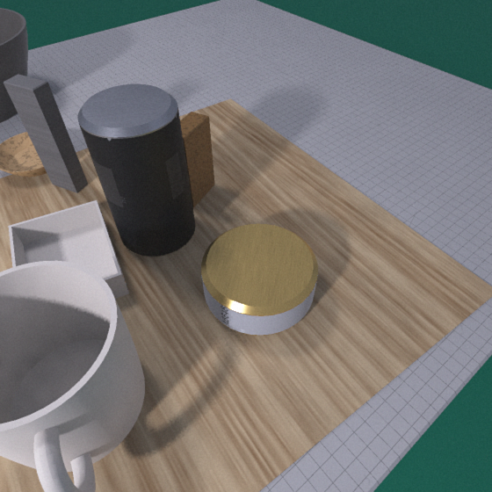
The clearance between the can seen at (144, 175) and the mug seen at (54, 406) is 7.3 centimeters.
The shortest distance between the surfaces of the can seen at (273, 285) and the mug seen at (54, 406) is 5.8 centimeters.
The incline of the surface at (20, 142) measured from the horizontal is 51 deg.
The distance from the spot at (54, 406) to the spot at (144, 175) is 15.2 centimeters.
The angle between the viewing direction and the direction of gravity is 42 deg.
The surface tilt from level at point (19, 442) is 90 deg.
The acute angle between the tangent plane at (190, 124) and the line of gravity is 89 deg.
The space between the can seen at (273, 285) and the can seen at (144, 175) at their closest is 3.3 centimeters.
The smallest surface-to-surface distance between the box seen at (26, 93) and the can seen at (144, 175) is 7.0 centimeters.
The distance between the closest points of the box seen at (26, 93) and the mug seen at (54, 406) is 16.4 centimeters.
